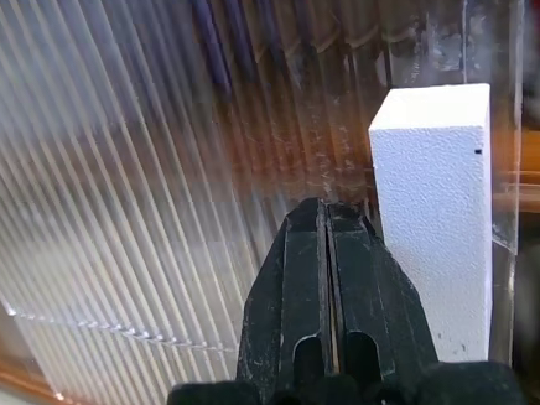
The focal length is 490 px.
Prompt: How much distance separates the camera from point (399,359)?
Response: 7 centimeters.

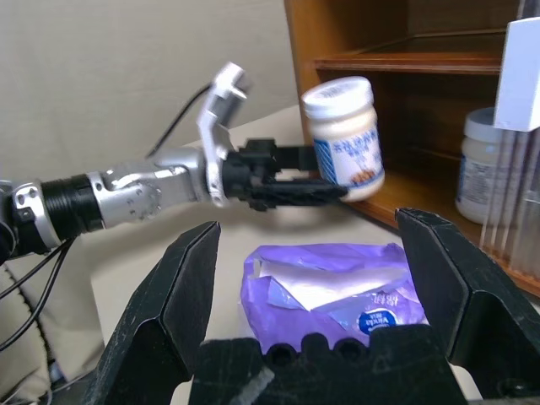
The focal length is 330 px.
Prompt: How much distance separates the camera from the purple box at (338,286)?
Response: 21 centimeters.

